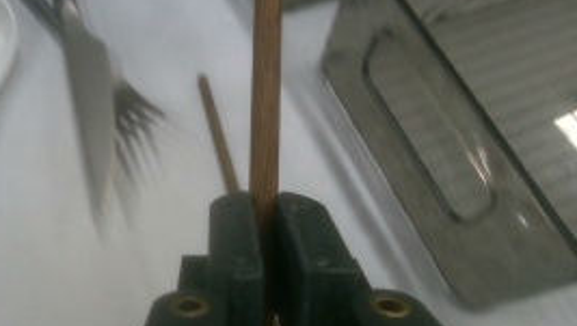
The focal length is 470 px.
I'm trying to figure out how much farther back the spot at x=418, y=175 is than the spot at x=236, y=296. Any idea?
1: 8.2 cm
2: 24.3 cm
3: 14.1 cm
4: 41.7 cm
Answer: 3: 14.1 cm
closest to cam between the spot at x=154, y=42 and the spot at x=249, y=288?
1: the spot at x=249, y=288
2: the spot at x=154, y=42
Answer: 1: the spot at x=249, y=288
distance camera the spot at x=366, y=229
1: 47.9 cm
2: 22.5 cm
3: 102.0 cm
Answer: 2: 22.5 cm
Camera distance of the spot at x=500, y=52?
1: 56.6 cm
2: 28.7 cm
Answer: 2: 28.7 cm
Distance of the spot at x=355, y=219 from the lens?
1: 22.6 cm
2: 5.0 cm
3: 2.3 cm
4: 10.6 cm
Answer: 1: 22.6 cm
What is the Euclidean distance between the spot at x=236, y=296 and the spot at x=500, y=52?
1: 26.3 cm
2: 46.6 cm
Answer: 1: 26.3 cm
